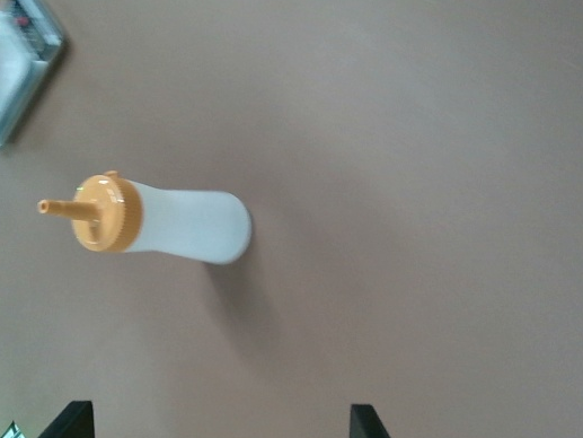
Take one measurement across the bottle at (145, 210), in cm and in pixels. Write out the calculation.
True size: about 4.9 cm
Edges: (142, 251), (148, 186)
Apparent size = sqrt((148 - 142)^2 + (251 - 186)^2) = 65 px
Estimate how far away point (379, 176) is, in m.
0.36
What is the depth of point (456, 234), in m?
0.33
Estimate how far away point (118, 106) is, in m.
0.52
